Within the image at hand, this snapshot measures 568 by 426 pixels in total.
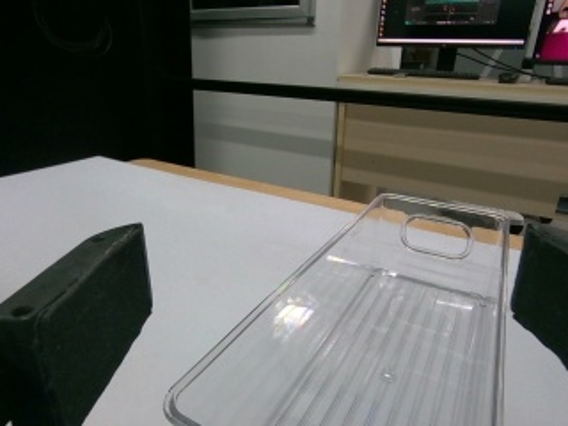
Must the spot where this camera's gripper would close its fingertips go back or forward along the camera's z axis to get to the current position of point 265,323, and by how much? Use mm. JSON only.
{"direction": "forward", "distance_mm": 67}

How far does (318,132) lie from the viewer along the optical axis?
157.4 centimetres

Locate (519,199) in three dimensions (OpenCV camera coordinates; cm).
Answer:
(80.9, -4.6, 129.4)

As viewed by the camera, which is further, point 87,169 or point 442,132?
point 442,132

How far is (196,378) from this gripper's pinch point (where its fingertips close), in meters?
0.072

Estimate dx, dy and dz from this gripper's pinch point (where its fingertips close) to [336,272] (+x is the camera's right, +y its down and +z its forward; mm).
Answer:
(24, 35, 154)

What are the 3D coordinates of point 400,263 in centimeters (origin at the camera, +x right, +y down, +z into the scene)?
(9.9, 4.3, 32.4)

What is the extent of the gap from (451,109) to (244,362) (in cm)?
103.9

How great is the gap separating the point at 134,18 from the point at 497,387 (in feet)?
5.414

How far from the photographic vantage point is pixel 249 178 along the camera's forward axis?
184.0cm

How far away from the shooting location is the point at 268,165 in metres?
1.757

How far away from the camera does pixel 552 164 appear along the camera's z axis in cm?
120.6

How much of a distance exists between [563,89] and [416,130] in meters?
0.454

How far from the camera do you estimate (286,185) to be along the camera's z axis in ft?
5.726

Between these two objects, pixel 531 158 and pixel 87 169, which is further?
pixel 531 158

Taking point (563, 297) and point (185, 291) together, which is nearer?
point (563, 297)

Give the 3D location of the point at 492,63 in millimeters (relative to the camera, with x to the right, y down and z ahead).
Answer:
(968, -696, 1746)

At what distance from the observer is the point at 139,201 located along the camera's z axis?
505 millimetres

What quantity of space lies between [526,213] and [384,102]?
2.173ft

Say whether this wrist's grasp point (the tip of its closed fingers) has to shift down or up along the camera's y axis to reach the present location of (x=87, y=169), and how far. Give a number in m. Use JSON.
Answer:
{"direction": "up", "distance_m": 0.076}

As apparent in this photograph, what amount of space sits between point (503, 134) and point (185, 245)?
1.233 metres

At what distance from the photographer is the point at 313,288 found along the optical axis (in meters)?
0.230

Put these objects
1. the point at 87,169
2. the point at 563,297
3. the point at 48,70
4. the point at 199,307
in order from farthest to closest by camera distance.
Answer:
the point at 48,70 → the point at 87,169 → the point at 199,307 → the point at 563,297

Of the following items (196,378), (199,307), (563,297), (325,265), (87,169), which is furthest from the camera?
(87,169)

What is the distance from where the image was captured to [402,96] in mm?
1090

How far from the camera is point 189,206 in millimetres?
491

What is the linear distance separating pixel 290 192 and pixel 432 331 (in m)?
0.379
